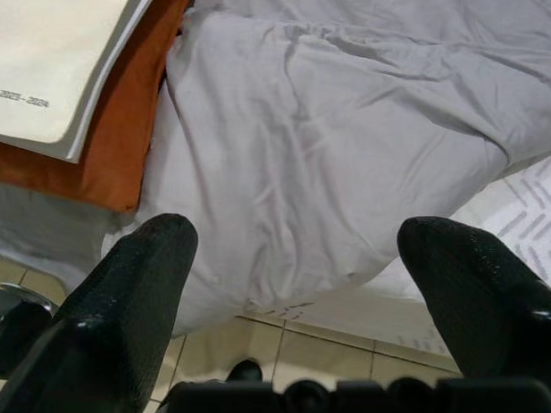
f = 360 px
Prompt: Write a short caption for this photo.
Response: A gripper's two black fingers reach toward rumpled pale fabric.

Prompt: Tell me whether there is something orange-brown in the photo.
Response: Yes, at the upper left.

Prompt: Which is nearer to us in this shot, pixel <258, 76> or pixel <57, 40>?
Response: pixel <57, 40>

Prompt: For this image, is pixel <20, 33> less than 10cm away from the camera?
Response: no

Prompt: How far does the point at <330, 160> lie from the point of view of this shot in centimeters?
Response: 32.1cm

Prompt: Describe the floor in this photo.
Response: The floor is covered in beige tiles with darker grout lines.

